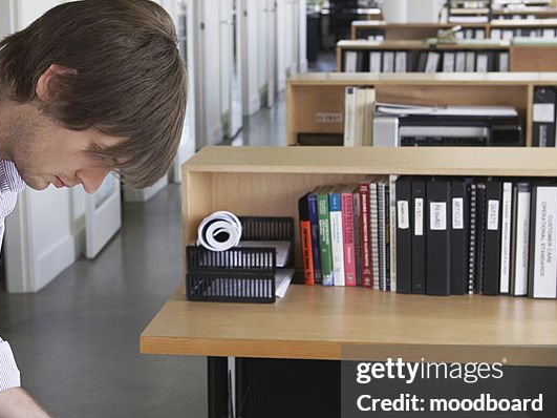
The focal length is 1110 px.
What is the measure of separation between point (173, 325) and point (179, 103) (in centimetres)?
139

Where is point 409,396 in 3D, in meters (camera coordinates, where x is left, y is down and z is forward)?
(-0.33, 0.48, 2.81)

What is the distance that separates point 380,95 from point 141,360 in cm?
184

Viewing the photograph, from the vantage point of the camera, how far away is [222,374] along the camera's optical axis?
2.75m

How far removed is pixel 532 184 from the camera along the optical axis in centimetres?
290

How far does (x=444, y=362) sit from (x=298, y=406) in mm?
520

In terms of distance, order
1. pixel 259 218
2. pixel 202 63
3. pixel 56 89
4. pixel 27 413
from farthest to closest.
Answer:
1. pixel 202 63
2. pixel 259 218
3. pixel 27 413
4. pixel 56 89

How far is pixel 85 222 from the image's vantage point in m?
6.68

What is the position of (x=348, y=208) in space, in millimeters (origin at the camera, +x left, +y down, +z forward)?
(-190, -1, 3016)

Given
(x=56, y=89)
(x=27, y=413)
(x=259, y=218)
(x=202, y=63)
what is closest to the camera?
(x=56, y=89)

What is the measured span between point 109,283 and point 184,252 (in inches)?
124

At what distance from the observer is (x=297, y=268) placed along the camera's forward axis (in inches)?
125

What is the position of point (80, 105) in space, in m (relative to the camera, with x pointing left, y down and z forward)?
(0.23, -0.12, 1.30)

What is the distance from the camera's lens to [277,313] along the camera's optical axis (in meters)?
2.79

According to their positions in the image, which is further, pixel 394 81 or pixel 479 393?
pixel 394 81

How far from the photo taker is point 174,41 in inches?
54.3

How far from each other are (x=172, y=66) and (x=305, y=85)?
4.27 metres

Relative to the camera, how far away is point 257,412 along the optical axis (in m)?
2.93

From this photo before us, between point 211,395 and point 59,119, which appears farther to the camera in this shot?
point 211,395

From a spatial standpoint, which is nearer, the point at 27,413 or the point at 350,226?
the point at 27,413

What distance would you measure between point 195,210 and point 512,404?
3.29 ft

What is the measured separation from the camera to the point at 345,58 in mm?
7135

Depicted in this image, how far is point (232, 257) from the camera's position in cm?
291
